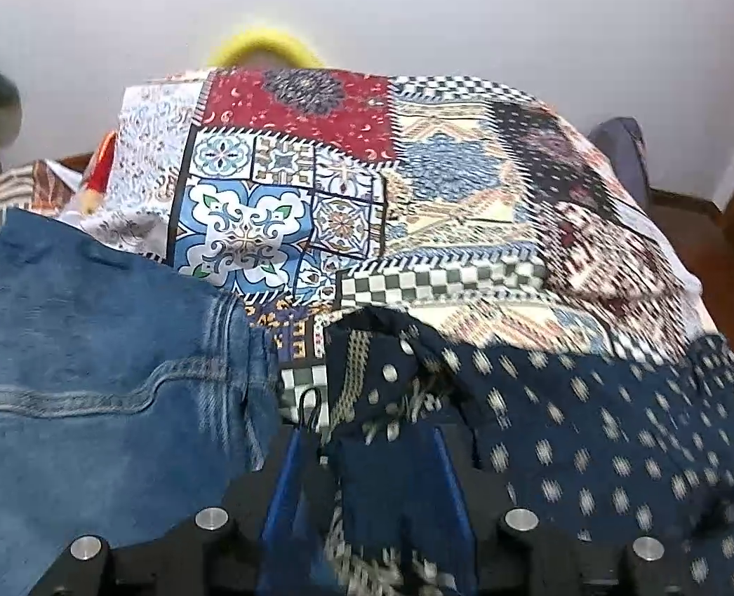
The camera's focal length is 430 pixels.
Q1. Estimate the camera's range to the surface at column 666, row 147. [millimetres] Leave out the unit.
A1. 1418

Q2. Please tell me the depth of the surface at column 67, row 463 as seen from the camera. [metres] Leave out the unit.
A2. 0.148

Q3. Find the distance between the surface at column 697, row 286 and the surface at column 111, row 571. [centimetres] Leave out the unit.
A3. 63.9

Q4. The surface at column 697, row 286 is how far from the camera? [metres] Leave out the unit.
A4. 0.456

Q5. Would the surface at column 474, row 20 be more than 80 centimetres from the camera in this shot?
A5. yes

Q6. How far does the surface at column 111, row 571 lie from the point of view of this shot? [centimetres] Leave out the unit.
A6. 5.7

